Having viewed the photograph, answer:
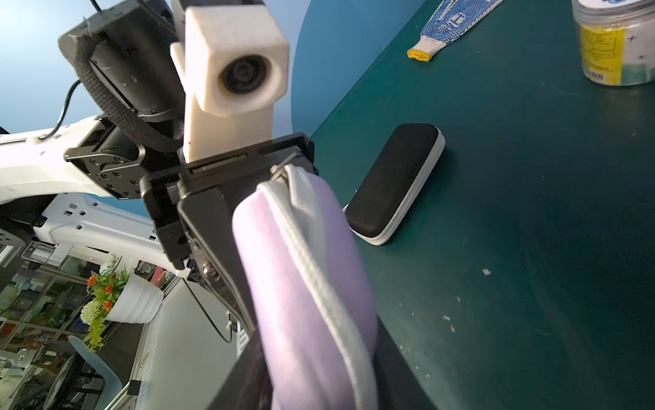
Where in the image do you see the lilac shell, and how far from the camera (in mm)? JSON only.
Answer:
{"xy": [296, 287], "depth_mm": 66}

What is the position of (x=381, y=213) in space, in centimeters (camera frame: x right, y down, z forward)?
(7.1, 0.9, 34.6)

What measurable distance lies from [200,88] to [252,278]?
0.070m

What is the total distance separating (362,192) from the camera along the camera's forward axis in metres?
0.383

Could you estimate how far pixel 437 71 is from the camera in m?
0.454

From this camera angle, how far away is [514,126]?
0.318 metres

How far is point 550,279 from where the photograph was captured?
239mm

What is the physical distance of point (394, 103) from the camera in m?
0.496

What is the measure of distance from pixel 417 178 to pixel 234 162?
0.271m

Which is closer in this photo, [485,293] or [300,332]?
[300,332]

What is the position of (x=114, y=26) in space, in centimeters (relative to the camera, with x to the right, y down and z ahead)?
(-11.9, -9.3, 13.0)

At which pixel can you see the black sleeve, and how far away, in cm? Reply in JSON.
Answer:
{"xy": [391, 184], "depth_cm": 35.5}

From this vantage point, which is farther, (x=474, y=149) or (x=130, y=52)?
(x=474, y=149)

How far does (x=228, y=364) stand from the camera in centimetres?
48.1

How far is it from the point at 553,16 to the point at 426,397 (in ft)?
1.607

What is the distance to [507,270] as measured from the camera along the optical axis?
0.860ft

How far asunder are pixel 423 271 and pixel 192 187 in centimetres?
27.5

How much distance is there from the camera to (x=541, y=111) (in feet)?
1.000

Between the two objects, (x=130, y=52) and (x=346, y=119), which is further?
(x=346, y=119)
